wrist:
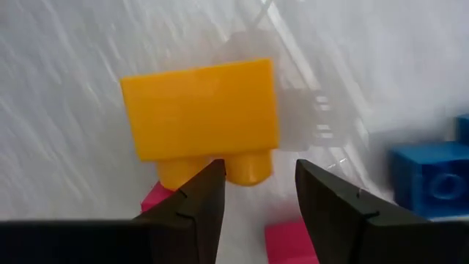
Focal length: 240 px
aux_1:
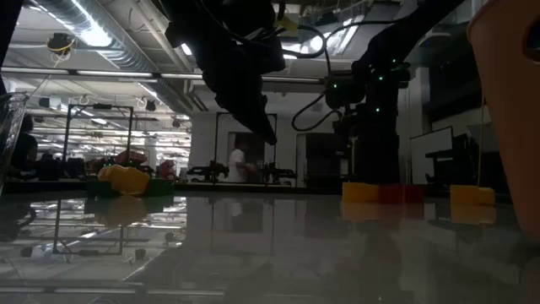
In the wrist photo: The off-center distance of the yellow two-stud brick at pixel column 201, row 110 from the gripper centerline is 2.4 centimeters left.
